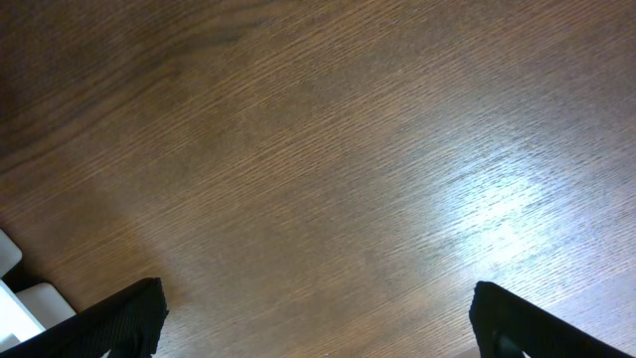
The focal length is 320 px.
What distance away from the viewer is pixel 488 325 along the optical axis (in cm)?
8.5

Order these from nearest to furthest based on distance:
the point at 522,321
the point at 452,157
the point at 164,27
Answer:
the point at 522,321 < the point at 164,27 < the point at 452,157

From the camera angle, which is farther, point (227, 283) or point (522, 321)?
point (227, 283)

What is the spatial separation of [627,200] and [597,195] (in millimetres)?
23

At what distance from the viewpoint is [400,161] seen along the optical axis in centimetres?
22.4

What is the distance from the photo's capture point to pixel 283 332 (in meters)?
0.258

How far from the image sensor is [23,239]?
0.235 meters

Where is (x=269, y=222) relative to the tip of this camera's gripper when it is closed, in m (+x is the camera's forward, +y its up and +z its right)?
(0.139, 0.003, -0.033)

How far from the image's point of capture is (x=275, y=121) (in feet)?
0.709

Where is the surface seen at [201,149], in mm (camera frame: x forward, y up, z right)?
(220, 19, -78)

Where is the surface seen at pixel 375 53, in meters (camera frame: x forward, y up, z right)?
(0.206, 0.080, 0.038)

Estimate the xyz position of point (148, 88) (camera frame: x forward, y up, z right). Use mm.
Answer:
(209, 59, -109)

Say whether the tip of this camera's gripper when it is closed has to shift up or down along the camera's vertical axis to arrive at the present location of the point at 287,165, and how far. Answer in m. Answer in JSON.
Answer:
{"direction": "up", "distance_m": 0.043}

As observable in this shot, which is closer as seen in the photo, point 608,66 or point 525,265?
point 608,66

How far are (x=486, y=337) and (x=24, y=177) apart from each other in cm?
28.8

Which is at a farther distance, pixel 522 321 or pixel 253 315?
pixel 253 315

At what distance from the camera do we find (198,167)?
0.733ft

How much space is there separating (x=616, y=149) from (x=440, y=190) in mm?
125

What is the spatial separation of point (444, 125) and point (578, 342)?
0.176 metres

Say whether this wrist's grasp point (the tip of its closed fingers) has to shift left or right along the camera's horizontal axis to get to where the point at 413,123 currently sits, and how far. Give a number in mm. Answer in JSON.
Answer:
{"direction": "right", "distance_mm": 67}

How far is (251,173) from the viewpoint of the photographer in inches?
8.85

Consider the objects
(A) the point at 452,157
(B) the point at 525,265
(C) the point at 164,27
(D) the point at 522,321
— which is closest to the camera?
(D) the point at 522,321

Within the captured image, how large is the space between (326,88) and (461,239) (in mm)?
149

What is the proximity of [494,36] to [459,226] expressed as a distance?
130 millimetres

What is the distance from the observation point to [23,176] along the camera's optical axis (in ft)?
0.733

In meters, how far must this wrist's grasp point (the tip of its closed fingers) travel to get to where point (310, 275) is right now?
0.156

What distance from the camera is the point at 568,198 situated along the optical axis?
0.232 metres
